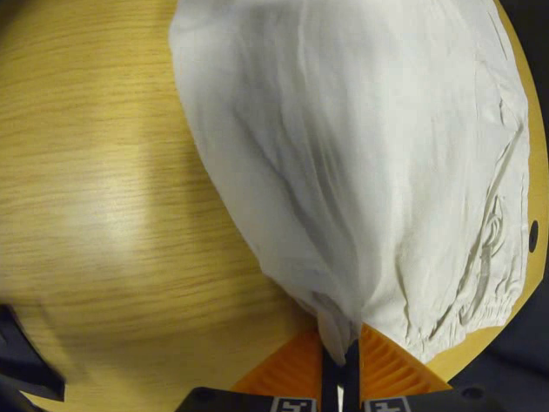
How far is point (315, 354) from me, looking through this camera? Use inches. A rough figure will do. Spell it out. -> Four inches
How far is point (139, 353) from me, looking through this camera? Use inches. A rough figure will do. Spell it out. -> Four inches
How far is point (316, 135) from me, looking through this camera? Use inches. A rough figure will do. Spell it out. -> Five inches
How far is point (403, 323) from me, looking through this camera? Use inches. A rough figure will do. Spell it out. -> Six inches
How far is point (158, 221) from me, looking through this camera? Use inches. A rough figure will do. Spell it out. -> Four inches
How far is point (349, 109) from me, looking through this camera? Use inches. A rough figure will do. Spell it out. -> Five inches
